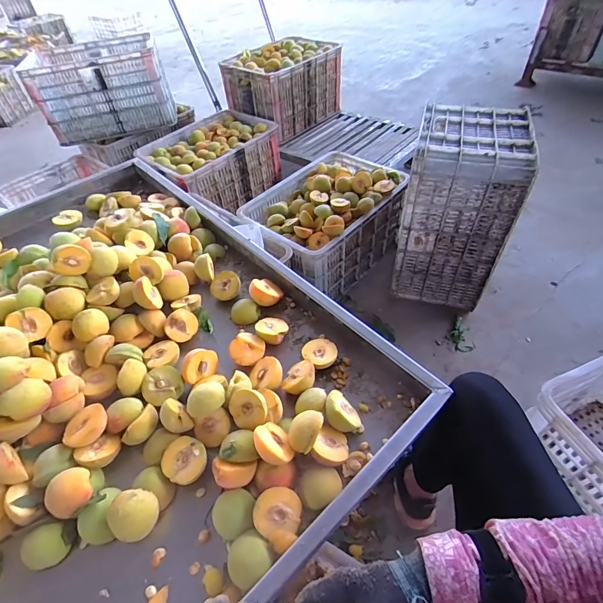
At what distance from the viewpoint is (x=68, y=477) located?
48.4 centimetres

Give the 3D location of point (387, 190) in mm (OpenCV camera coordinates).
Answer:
(277, -357, 1172)

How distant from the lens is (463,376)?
0.555 m

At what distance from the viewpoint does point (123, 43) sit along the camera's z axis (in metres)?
1.617

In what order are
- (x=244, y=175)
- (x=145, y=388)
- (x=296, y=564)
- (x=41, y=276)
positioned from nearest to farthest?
(x=296, y=564) → (x=145, y=388) → (x=41, y=276) → (x=244, y=175)

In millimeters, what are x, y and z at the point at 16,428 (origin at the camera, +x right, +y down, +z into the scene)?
(-414, 185, 529)

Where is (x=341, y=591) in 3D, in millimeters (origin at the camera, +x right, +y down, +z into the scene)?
(35, 256, 321)

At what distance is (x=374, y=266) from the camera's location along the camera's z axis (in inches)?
53.99

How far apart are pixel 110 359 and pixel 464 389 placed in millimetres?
582

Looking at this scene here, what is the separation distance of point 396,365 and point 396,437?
12.0cm

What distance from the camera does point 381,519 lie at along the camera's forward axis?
79.7 centimetres

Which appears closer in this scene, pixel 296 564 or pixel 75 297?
pixel 296 564

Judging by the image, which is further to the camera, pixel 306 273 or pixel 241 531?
pixel 306 273

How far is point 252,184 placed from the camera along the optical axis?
5.176ft

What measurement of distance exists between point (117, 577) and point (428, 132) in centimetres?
109.1

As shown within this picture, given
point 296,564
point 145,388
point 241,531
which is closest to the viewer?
point 296,564

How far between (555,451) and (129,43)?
2.113 metres

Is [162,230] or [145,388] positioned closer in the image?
[145,388]

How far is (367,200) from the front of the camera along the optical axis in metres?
1.121

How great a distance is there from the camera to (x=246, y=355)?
24.95 inches

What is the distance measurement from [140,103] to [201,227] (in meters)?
0.998

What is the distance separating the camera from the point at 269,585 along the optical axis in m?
0.396

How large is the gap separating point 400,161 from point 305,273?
0.820m
